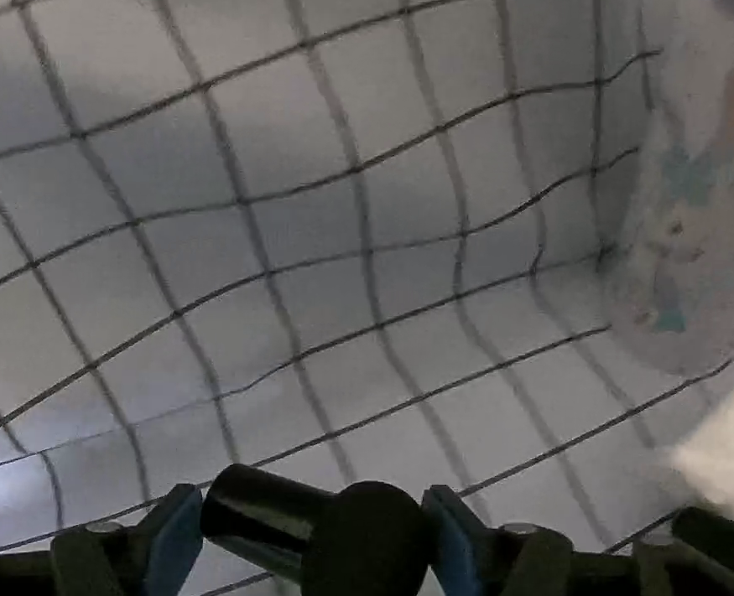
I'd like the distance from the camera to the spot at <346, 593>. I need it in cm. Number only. 11.9
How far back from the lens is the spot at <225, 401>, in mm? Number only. 227
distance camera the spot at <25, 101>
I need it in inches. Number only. 5.5
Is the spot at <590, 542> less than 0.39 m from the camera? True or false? True
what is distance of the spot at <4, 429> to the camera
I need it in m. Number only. 0.179
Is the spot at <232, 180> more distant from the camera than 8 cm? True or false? True
